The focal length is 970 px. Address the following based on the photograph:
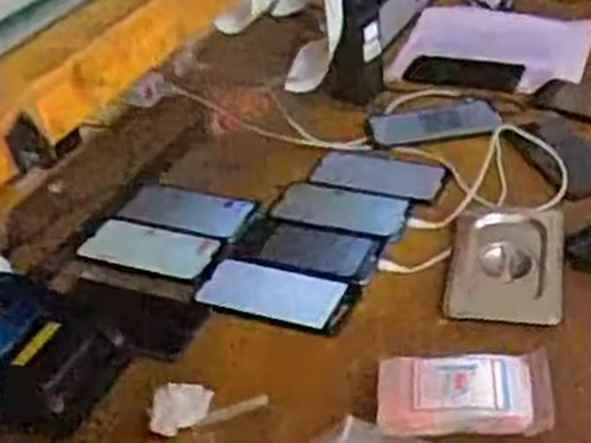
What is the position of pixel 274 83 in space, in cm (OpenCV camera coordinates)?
(-3.0, -19.5, 136.2)

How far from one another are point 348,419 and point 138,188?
0.505 m

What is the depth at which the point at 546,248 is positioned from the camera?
3.325 feet

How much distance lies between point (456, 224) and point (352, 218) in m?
0.121

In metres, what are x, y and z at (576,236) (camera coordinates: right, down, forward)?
(0.302, 0.017, 1.019)

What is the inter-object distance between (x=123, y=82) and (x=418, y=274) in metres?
0.459

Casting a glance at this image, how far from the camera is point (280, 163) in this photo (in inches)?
48.79

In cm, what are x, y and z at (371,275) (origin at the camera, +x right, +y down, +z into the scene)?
(8.1, 5.7, 102.9)

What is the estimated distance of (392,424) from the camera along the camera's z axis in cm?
84.8

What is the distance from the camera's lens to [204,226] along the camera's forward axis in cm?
114.0

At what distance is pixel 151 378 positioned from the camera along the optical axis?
908 millimetres

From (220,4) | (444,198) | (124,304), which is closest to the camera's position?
(220,4)

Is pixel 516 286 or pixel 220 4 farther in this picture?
pixel 516 286

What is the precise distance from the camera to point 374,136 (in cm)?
126.2

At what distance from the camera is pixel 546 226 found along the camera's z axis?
1.039 meters

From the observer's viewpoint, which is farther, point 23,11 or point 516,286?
point 516,286

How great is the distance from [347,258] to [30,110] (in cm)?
52.5

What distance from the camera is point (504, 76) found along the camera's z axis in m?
1.409

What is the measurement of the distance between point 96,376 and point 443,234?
39.3 cm

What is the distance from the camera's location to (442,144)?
3.952ft

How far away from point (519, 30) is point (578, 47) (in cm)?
11.0

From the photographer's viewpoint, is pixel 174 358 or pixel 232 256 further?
pixel 232 256

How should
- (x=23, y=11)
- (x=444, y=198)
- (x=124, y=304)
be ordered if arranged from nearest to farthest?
(x=23, y=11)
(x=124, y=304)
(x=444, y=198)
